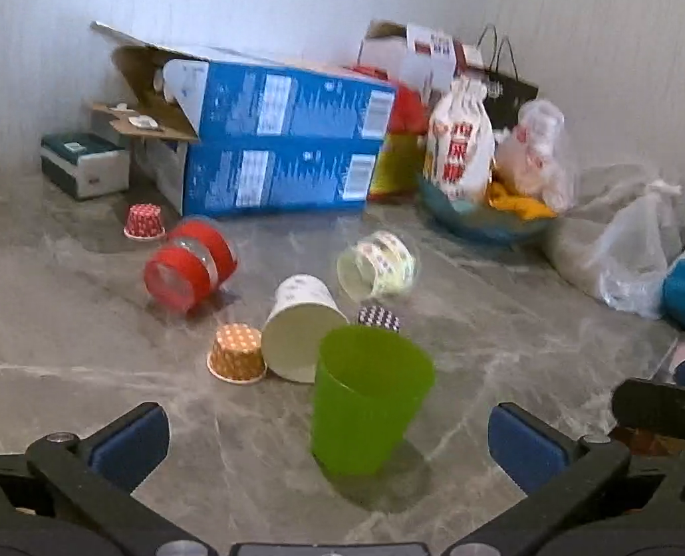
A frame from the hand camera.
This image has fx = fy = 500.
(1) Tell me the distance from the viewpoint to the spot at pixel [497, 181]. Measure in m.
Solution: The spot at pixel [497, 181] sits 0.81 m from the camera.
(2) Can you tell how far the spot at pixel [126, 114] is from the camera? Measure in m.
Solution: Along the camera's viewing axis, the spot at pixel [126, 114] is 0.60 m out.
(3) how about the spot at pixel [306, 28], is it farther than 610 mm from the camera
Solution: yes
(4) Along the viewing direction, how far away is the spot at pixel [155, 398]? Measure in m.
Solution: The spot at pixel [155, 398] has a depth from the camera of 0.33 m.
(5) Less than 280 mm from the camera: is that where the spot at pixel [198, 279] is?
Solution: no
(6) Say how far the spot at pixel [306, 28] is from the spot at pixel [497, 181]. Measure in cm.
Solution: The real-world distance between the spot at pixel [306, 28] and the spot at pixel [497, 181] is approximately 45 cm.
